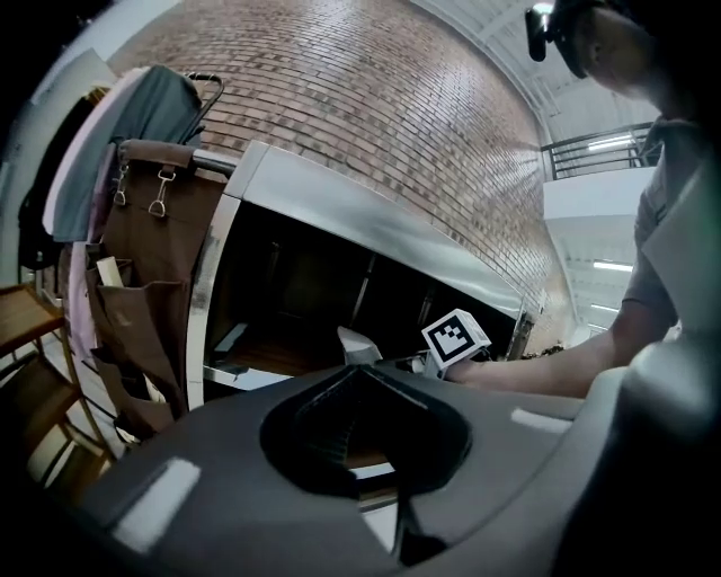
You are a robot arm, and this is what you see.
Looking through the camera, point x=359, y=174 is about 71 centimetres away.
Measured from the camera, point x=312, y=262 is 62 centimetres away.
Of point x=385, y=150 and point x=462, y=207, the one with the larger depth is point x=462, y=207.
The camera sees point x=416, y=178 at a depth of 81 centimetres.
Along the camera's viewing axis, point x=372, y=148 is 71 centimetres out.
The vector from point x=372, y=148 to point x=462, y=207 has a length of 67 centimetres.
The distance from the camera to point x=418, y=170 is 81 centimetres.
